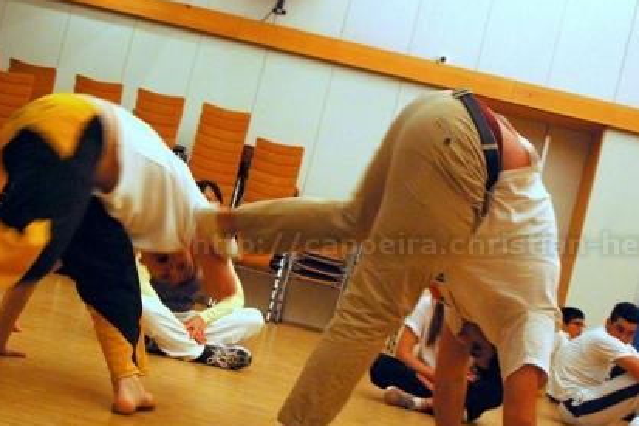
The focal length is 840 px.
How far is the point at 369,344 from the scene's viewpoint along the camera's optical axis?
6.73 ft

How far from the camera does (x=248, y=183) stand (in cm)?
685

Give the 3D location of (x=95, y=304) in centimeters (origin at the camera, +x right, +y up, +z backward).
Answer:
(-65, -26, -241)

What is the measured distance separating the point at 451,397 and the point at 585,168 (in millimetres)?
6099

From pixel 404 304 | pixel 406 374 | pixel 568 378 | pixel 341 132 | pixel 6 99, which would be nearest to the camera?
pixel 404 304

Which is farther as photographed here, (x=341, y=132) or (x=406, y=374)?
(x=341, y=132)

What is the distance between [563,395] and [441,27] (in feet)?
13.6

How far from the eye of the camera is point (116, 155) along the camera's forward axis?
2.00 m

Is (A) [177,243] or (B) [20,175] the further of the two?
(A) [177,243]

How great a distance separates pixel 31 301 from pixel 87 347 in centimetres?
120

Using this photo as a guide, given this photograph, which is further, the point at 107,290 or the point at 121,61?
the point at 121,61

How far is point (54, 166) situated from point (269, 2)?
21.8 feet

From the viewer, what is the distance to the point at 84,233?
7.70ft

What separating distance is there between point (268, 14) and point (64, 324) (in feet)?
15.9

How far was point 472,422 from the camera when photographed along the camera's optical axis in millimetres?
3908

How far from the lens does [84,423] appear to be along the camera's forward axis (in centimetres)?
214

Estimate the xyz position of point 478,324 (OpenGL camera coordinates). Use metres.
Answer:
(0.42, -0.30, -2.25)

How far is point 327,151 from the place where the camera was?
313 inches

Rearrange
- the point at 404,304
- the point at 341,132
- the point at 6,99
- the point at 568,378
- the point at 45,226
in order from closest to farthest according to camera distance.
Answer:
the point at 45,226 < the point at 404,304 < the point at 568,378 < the point at 6,99 < the point at 341,132

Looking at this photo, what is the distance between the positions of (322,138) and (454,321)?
5.68 meters

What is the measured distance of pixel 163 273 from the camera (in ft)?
8.04

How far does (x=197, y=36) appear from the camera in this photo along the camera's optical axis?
8145mm

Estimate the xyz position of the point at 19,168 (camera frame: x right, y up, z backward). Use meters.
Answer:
(-0.64, 0.10, -1.77)
